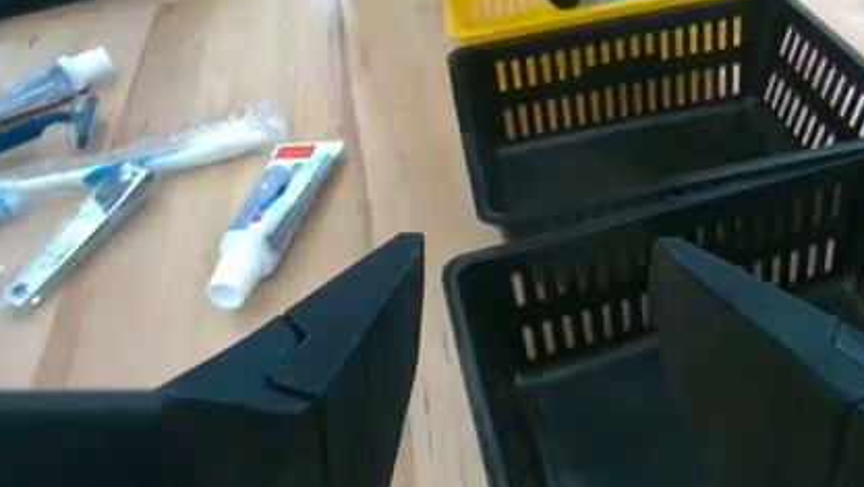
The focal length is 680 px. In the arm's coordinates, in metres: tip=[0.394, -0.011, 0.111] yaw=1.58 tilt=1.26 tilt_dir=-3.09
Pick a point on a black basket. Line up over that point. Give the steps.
Black basket: at (854, 231)
Where the gripper would land: below the image
Error right in the image ≈ 0.102 m
Error up in the image ≈ 0.086 m
Image right, in the arm's axes = (cos(yaw), sin(yaw)) = (cos(1.58), sin(1.58)) = (-0.009, 1.000)
Image up, in the arm's axes = (-sin(yaw), cos(yaw)) = (-1.000, -0.009)
Move = error right × image right + error up × image up = 0.102 × (-0.009, 1.000) + 0.086 × (-1.000, -0.009) = (-0.087, 0.101) m
New position = tip + move = (0.394, -0.011) + (-0.087, 0.101) = (0.307, 0.090) m
Distance to move = √((-0.087)² + 0.101²) = 0.133 m
Lined up before moving (within 0.02 m)? 0.133 ≥ 0.02, so no
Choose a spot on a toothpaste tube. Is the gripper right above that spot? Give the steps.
Toothpaste tube: at (255, 241)
Where the gripper would land: below the image
Error right in the image ≈ -0.120 m
Error up in the image ≈ 0.116 m
Image right, in the arm's axes = (cos(yaw), sin(yaw)) = (cos(1.58), sin(1.58)) = (-0.009, 1.000)
Image up, in the arm's axes = (-sin(yaw), cos(yaw)) = (-1.000, -0.009)
Move = error right × image right + error up × image up = -0.120 × (-0.009, 1.000) + 0.116 × (-1.000, -0.009) = (-0.115, -0.121) m
New position = tip + move = (0.394, -0.011) + (-0.115, -0.121) = (0.279, -0.132) m
Distance to move = √((-0.115)² + (-0.121)²) = 0.167 m
Lined up (within 0.02 m)? 0.167 ≥ 0.02, so no
